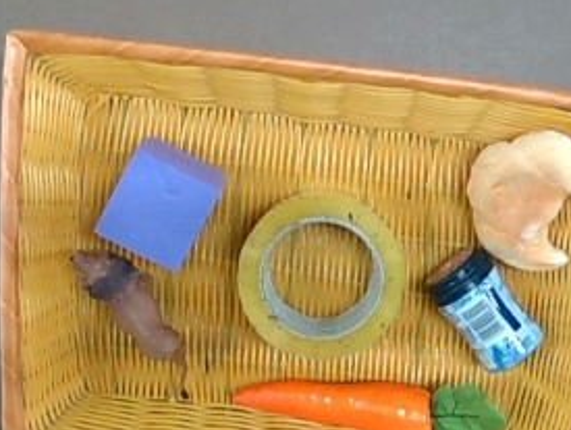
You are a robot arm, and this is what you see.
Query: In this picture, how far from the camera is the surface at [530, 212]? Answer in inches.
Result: 20 in.
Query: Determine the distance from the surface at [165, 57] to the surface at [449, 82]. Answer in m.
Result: 0.18 m.
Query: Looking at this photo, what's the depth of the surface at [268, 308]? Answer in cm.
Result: 54 cm.
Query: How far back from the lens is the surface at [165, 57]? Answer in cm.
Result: 50 cm.
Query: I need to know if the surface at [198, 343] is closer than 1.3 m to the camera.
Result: Yes.
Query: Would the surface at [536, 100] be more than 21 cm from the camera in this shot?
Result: Yes.
